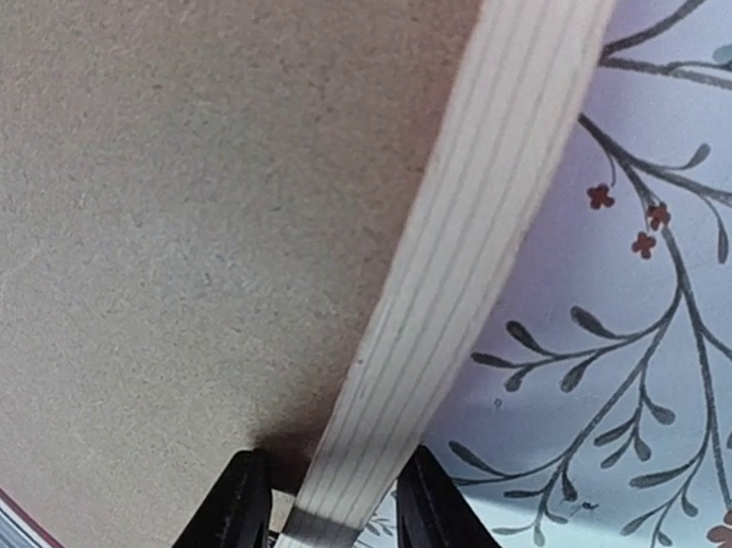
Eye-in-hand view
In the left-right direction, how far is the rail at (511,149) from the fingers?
I'd say 1 in right.
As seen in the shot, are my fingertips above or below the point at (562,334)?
The fingertips appear below the point at (562,334) in the shot.
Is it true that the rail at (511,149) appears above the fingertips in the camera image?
Yes.
